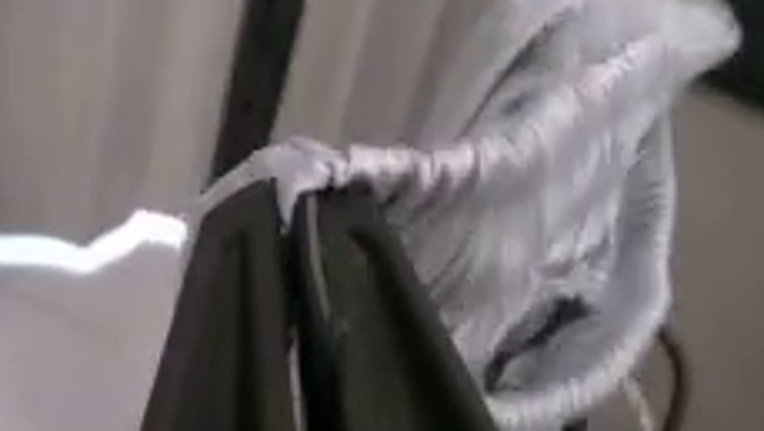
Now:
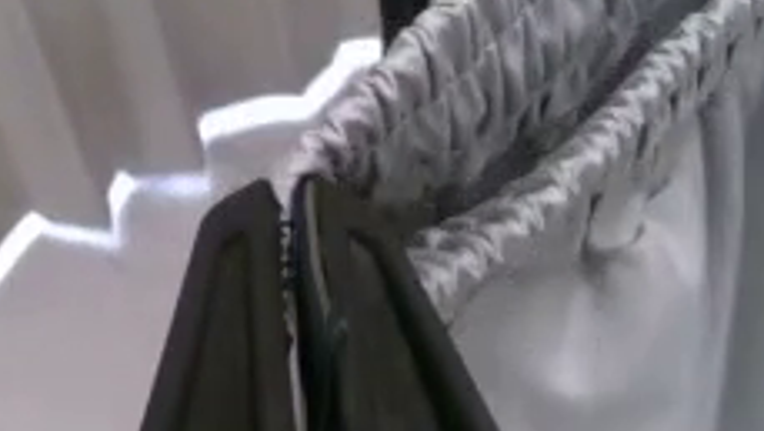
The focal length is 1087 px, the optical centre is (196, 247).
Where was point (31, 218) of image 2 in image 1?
out of view
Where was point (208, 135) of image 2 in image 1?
out of view
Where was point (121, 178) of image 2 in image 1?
out of view
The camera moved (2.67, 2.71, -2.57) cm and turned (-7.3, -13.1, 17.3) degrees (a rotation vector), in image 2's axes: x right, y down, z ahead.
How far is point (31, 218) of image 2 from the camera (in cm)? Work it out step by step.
Match in image 1: out of view, so can't triangulate
Estimated depth ≈ 159.0 cm
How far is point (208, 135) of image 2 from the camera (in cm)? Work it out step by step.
Match in image 1: out of view, so can't triangulate
Estimated depth ≈ 167.1 cm
